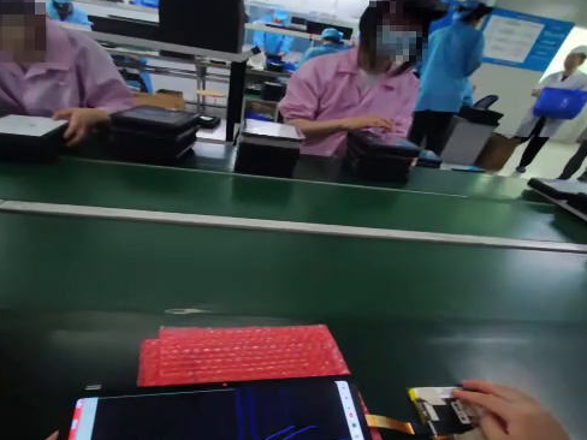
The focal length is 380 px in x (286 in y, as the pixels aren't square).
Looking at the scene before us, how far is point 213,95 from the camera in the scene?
13.853 ft

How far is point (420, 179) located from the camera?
403.0cm

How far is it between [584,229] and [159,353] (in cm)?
123.7

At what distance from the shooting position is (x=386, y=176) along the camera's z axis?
1.19 meters

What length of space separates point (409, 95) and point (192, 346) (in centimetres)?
148.7

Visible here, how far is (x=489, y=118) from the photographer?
455.9 centimetres

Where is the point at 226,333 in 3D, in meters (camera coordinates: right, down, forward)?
(-0.075, 0.166, 0.402)

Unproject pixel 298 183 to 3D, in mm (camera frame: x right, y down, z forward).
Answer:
(14, -125, 1099)

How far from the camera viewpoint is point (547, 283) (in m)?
0.97

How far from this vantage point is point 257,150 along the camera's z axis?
107.8cm

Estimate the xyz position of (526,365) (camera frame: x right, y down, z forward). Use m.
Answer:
(0.710, 0.582, 1.075)

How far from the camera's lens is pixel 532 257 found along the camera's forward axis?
960 mm

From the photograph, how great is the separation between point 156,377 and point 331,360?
18.1 centimetres

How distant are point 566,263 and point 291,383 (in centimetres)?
95.8

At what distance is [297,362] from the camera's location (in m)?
0.38

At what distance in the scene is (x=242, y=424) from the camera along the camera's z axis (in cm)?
28.0

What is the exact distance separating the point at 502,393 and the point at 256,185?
856mm
